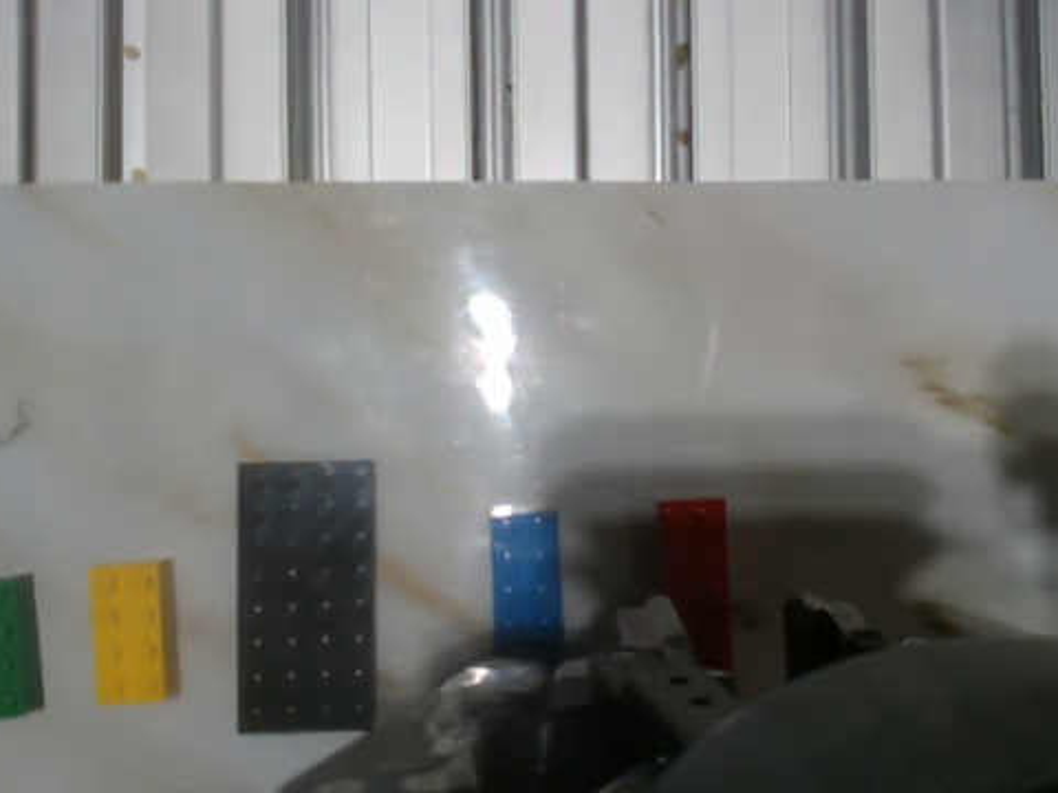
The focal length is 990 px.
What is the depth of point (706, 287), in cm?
24.9
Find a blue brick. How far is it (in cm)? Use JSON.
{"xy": [530, 628], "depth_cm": 23.9}
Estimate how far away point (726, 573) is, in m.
0.241
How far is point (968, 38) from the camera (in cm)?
25.5
